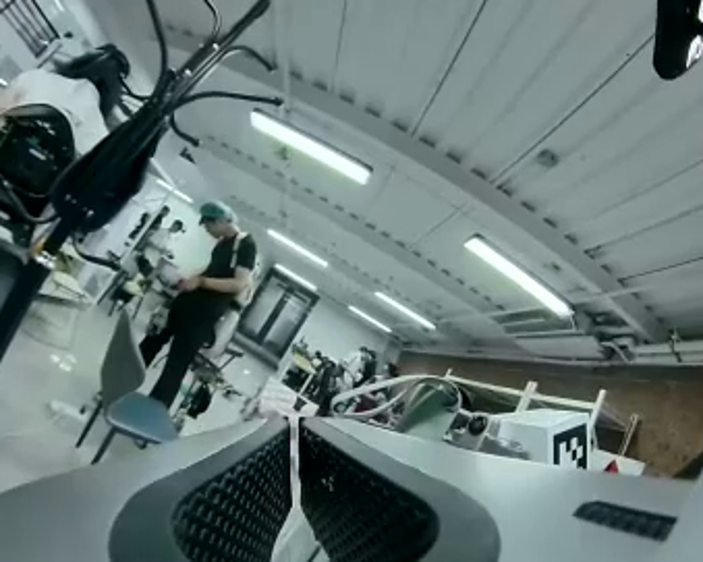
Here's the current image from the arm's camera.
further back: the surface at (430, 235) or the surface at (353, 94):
surface at (430, 235)
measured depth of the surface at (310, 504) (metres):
0.09
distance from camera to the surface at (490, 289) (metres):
4.04
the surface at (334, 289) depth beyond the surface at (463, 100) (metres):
2.72
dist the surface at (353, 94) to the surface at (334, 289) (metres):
2.84
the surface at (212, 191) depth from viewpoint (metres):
4.04
